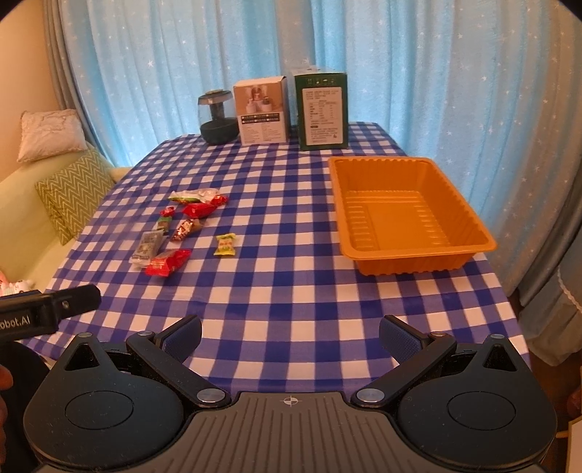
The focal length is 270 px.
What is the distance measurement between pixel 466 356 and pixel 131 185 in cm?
78.4

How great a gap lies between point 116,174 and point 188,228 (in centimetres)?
117.4

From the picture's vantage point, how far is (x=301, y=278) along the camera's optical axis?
0.366 meters

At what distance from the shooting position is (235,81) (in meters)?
0.896

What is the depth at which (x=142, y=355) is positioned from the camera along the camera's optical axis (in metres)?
0.070

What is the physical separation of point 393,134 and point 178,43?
94.6 cm

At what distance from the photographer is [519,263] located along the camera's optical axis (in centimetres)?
95.5

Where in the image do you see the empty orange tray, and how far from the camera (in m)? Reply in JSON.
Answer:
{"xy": [469, 233], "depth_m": 0.334}

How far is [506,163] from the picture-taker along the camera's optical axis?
79.3 cm

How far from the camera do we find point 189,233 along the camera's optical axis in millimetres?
460

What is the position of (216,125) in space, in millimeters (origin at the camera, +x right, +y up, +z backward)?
(-226, 391, -762)

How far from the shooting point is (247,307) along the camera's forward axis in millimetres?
338

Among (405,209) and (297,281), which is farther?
(405,209)

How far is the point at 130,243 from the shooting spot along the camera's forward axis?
45.8 cm

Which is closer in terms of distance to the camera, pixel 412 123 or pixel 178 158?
pixel 178 158

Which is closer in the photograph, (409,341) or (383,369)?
(409,341)

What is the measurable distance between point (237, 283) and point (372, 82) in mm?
796

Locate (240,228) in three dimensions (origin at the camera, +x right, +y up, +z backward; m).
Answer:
(-0.084, 0.040, -0.460)
